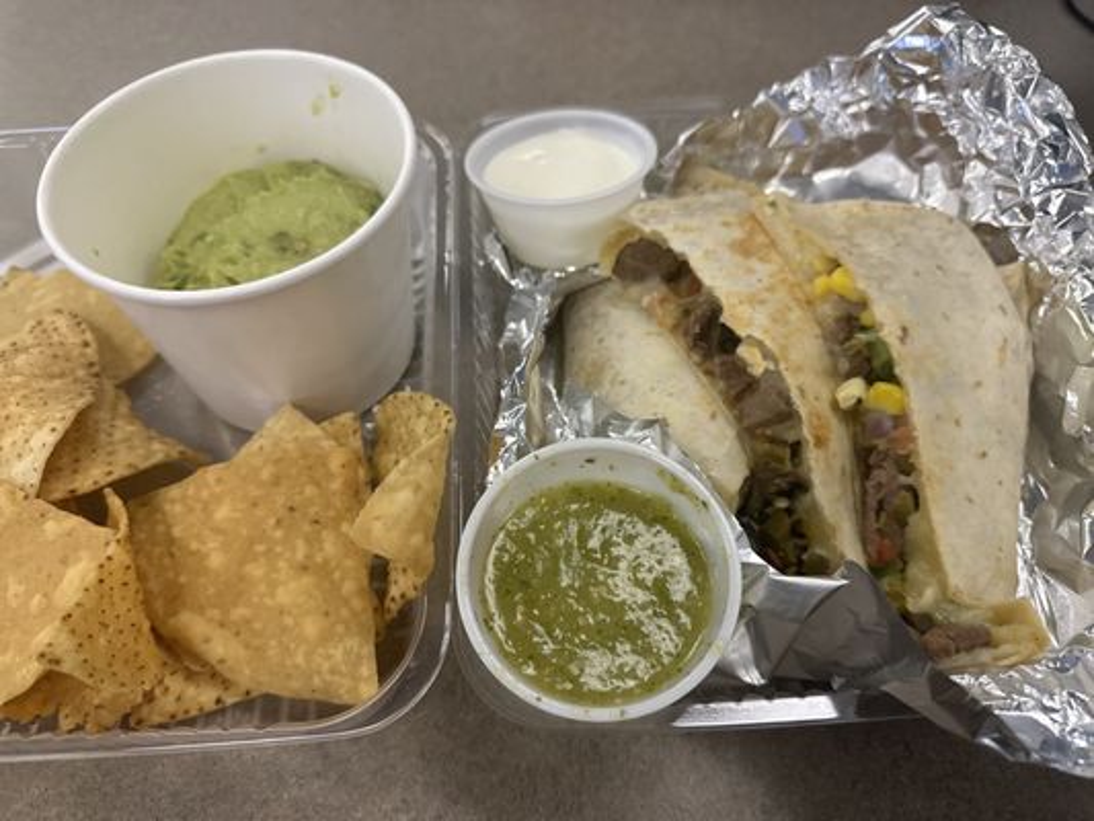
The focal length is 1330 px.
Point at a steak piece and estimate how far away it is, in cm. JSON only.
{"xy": [955, 639], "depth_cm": 32.6}
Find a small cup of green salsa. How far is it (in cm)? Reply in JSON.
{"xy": [598, 579], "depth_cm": 31.3}
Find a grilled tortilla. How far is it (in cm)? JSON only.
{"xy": [924, 411], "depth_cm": 33.2}
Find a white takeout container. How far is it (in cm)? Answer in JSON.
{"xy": [280, 313], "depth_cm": 32.4}
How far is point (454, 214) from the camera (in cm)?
41.3
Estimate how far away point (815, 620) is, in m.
0.319
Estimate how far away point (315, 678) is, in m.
0.312
